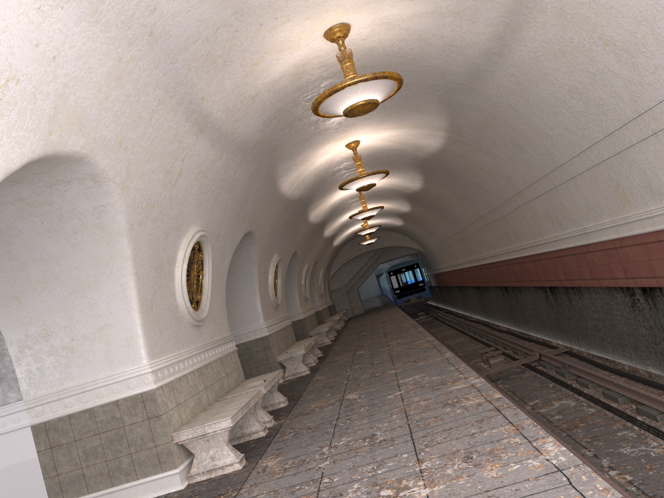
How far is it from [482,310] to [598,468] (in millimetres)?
14784

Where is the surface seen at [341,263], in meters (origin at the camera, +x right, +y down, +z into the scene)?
(0.49, 0.76, 30.06)

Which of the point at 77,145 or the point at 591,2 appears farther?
the point at 591,2

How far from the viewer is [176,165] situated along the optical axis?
5921 mm

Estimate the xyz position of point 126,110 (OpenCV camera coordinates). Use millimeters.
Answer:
(-1633, -1098, 4562)

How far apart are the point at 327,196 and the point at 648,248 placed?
897cm

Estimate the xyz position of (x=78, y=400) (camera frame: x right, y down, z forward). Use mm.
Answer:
(-2452, 1463, 5555)

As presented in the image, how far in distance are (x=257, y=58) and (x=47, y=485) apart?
15.3 ft

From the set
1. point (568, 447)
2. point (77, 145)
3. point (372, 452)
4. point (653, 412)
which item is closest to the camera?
point (77, 145)

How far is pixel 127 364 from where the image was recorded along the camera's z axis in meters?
5.55

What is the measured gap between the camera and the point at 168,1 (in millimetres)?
4139

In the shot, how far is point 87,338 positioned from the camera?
18.3ft

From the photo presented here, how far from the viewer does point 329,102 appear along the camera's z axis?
5.86m

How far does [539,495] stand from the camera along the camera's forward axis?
304cm

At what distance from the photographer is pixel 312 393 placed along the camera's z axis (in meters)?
8.82

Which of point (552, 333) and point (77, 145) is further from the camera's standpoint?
point (552, 333)

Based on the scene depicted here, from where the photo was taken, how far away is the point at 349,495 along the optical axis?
12.8ft

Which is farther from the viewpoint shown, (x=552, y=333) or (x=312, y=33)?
(x=552, y=333)

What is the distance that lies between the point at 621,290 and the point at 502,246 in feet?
18.5

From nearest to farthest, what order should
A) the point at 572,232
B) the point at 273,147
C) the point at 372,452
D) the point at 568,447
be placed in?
the point at 372,452 < the point at 568,447 < the point at 273,147 < the point at 572,232

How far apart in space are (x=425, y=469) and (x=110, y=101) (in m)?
3.50

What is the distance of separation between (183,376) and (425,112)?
5704mm

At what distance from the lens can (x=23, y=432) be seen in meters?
5.57
